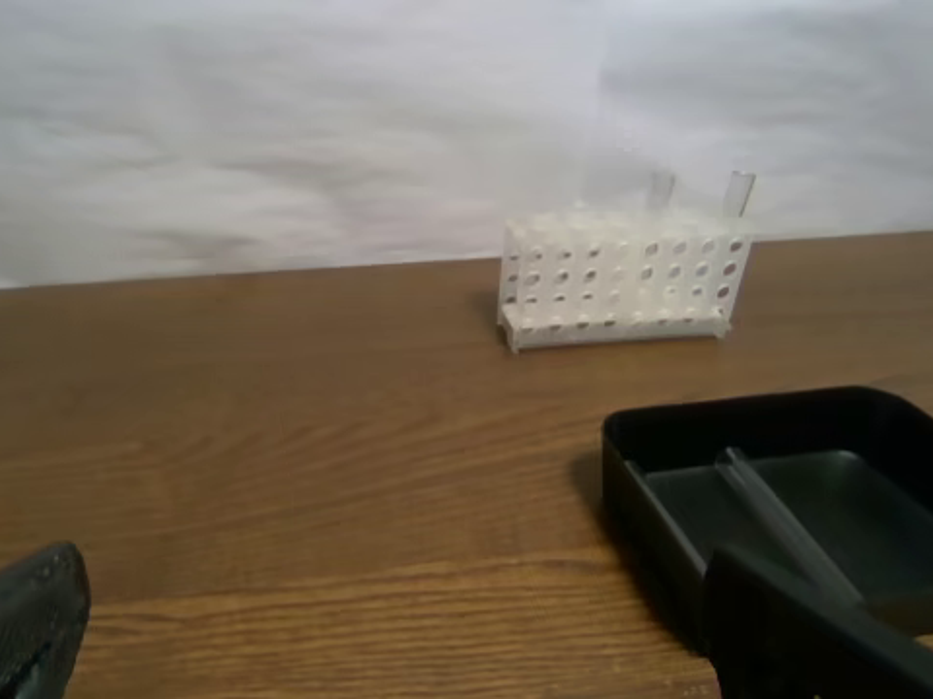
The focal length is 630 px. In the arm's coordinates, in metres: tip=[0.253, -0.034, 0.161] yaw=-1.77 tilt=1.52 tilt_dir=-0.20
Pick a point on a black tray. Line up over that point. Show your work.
Black tray: at (850, 492)
Where the gripper would land: below the image
Error right in the image ≈ 0.243 m
Error up in the image ≈ 0.214 m
Image right, in the arm's axes = (cos(yaw), sin(yaw)) = (cos(-1.77), sin(-1.77)) = (-0.198, -0.980)
Image up, in the arm's axes = (-sin(yaw), cos(yaw)) = (0.980, -0.198)
Move = error right × image right + error up × image up = 0.243 × (-0.198, -0.980) + 0.214 × (0.980, -0.198) = (0.162, -0.281) m
New position = tip + move = (0.253, -0.034) + (0.162, -0.281) = (0.415, -0.315) m
Distance to move = √(0.162² + (-0.281)²) = 0.324 m
Lined up before the move (within 0.02 m)? 0.324 ≥ 0.02, so no
